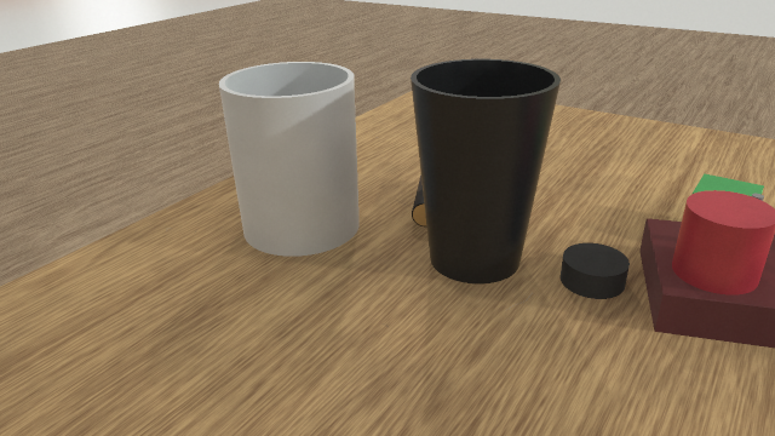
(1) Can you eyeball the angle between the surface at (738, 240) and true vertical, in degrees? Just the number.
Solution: 0
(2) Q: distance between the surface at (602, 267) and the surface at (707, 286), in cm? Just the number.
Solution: 5
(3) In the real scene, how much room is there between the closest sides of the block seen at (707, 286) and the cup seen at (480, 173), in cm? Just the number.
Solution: 7
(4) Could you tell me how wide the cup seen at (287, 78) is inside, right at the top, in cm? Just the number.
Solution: 7
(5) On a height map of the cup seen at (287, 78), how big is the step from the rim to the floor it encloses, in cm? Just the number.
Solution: 10
